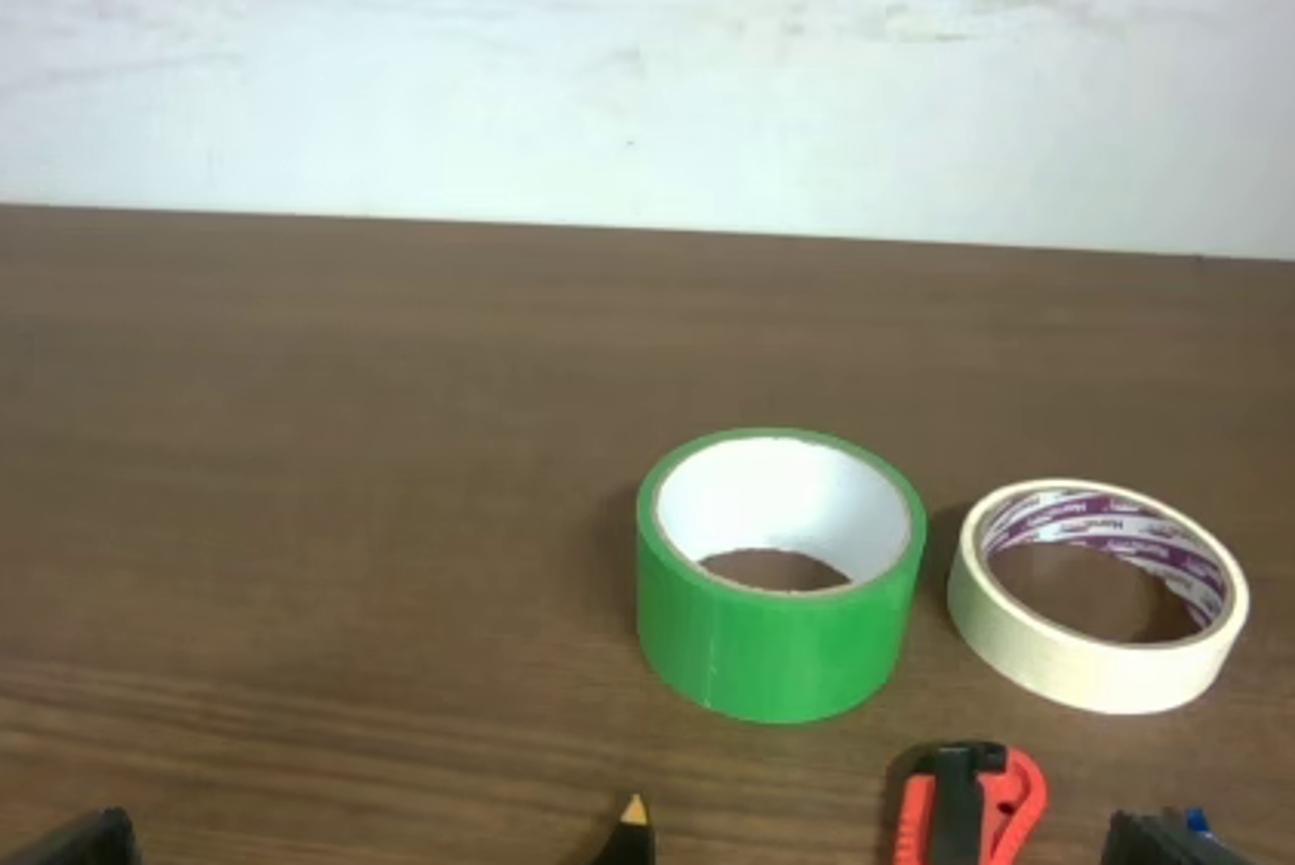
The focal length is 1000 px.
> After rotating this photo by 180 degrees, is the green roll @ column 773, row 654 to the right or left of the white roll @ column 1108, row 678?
Right.
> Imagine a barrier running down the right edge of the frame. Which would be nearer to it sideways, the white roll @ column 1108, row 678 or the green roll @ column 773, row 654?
The white roll.
